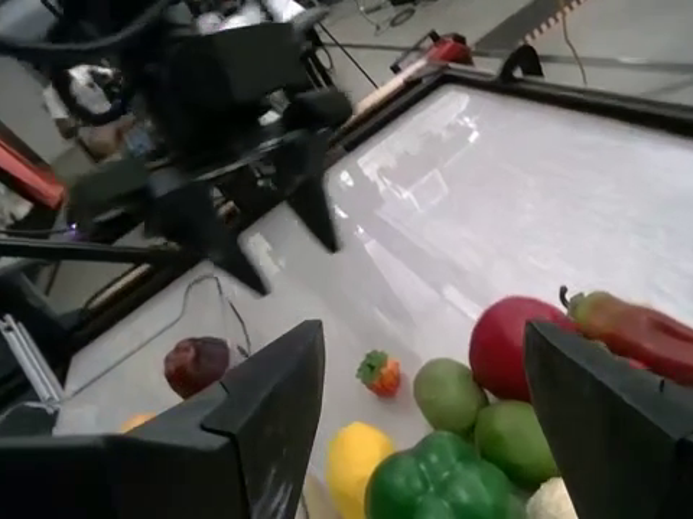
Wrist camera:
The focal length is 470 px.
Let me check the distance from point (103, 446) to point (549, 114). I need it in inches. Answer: 24.1 inches
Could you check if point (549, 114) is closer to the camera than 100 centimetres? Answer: Yes
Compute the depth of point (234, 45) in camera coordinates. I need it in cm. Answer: 24.4 centimetres
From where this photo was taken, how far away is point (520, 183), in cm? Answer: 48.9 centimetres
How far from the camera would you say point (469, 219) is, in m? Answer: 0.489 metres
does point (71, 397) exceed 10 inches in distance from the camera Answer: Yes
